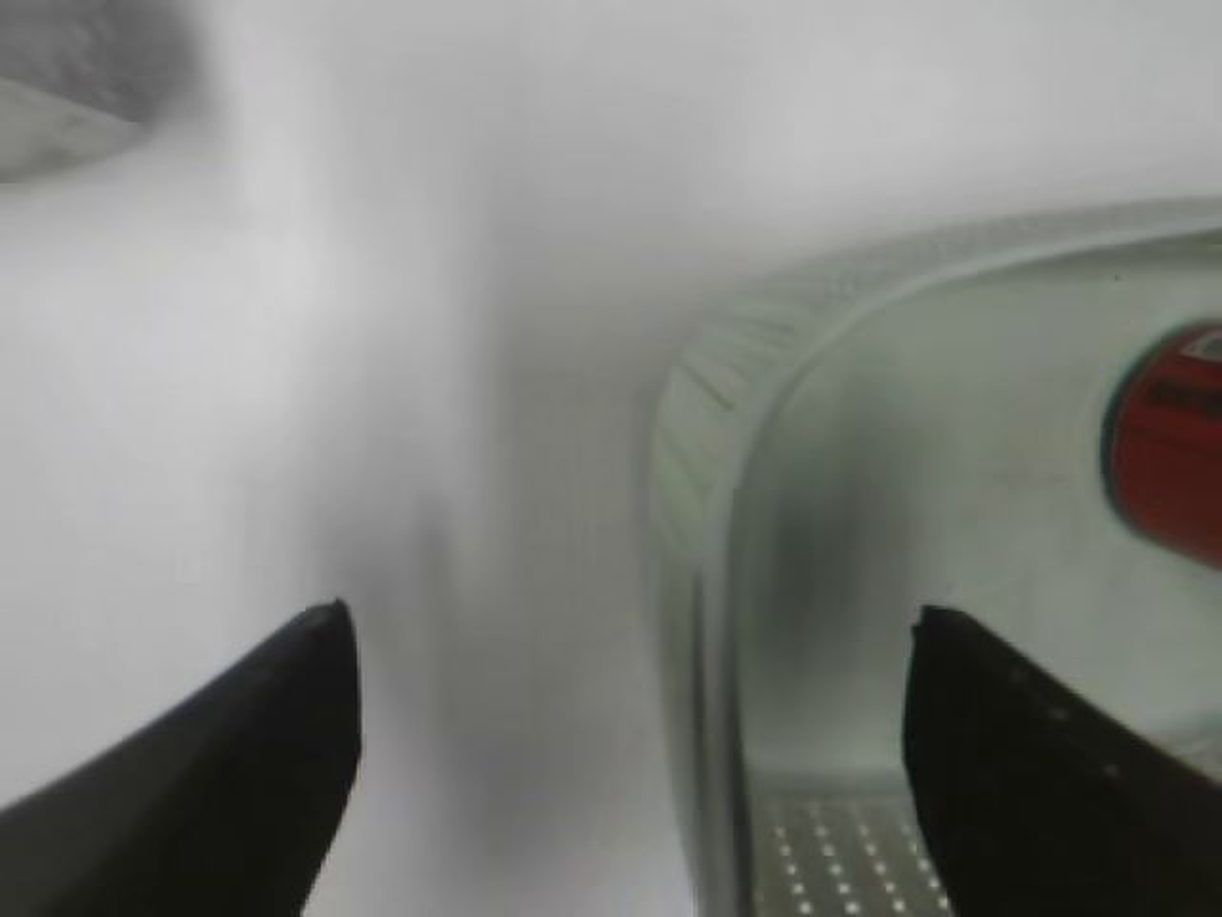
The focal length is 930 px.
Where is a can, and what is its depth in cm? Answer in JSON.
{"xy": [1169, 447], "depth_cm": 18.8}
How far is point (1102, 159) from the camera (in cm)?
19.3
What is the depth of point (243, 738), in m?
0.088
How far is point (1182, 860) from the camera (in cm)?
6.8
